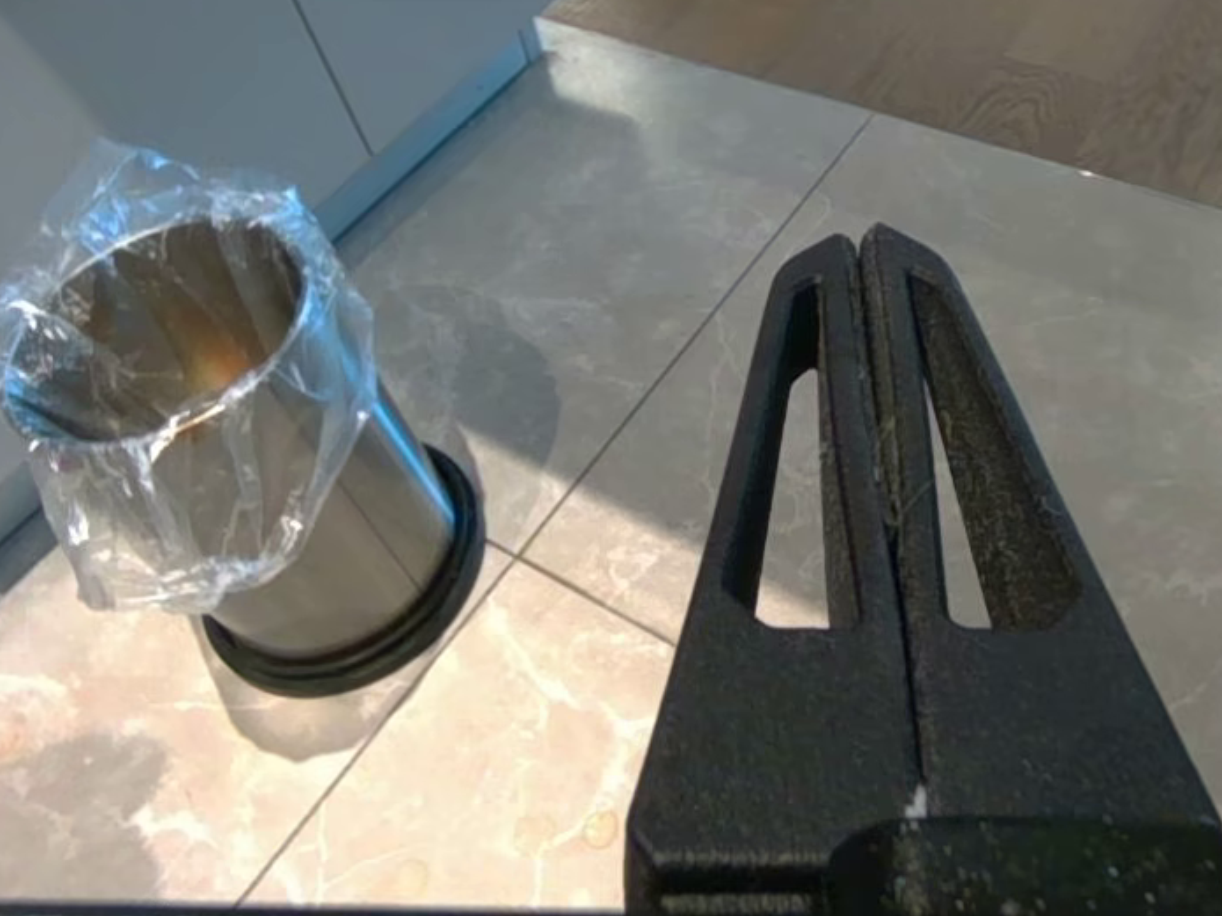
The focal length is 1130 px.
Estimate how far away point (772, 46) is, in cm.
125.7
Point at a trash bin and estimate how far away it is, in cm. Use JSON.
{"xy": [261, 510], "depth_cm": 65.6}
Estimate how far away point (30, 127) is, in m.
0.791
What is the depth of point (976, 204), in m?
1.061
